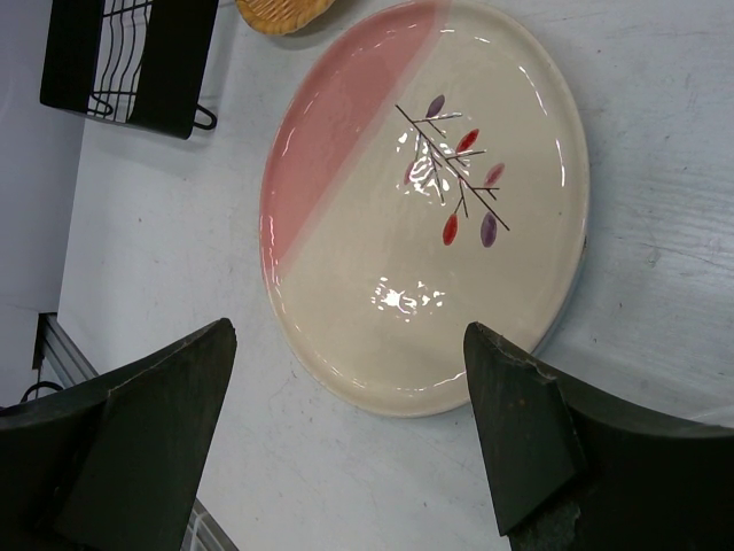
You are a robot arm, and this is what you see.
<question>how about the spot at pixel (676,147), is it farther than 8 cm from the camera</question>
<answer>Yes.</answer>
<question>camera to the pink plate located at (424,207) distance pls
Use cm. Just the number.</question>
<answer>22.3</answer>
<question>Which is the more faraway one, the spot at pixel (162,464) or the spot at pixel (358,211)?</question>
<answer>spot at pixel (358,211)</answer>
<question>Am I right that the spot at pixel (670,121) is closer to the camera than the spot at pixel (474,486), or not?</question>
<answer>Yes.</answer>
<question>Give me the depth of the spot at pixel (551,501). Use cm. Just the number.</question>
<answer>8.0</answer>
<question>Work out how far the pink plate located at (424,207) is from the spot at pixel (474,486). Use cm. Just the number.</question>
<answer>14.0</answer>
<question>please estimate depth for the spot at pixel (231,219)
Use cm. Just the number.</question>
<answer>37.7</answer>
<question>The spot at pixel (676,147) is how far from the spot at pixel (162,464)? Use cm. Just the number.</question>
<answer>20.2</answer>
